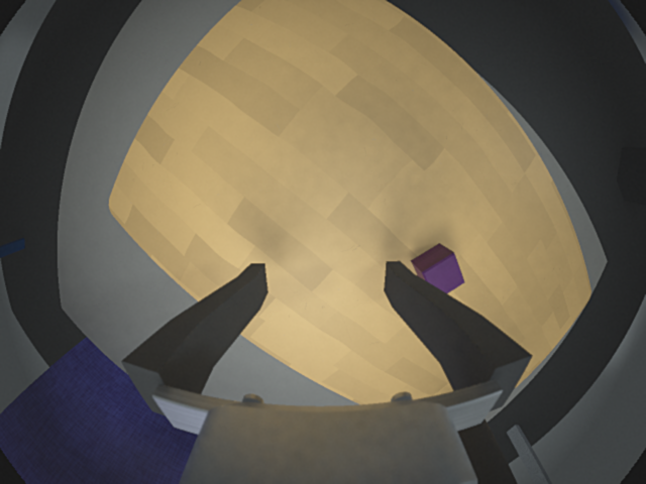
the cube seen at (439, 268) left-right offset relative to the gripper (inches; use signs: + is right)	3
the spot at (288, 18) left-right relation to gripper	left
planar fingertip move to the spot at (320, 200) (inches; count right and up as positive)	(0, 2)
